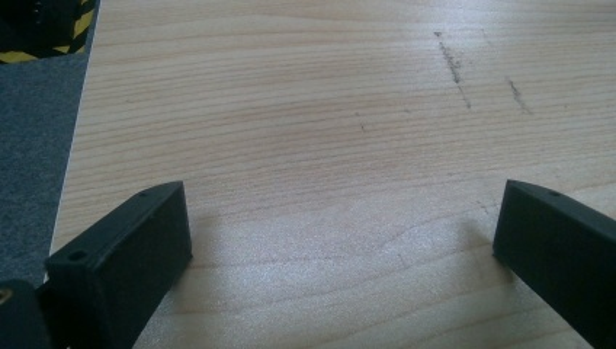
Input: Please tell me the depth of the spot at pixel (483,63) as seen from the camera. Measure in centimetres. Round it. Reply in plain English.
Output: Its depth is about 13 cm.
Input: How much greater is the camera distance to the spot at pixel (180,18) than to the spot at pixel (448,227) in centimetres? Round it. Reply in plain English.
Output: By about 5 cm.
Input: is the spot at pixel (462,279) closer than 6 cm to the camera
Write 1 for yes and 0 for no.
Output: 0
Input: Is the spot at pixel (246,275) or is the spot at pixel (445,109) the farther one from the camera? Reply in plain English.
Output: The spot at pixel (445,109) is the more distant one.
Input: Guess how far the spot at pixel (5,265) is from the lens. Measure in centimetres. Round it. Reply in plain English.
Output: The spot at pixel (5,265) sits about 69 cm away.
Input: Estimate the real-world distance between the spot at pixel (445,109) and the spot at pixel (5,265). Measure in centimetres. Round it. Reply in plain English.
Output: Around 95 cm, point to point.
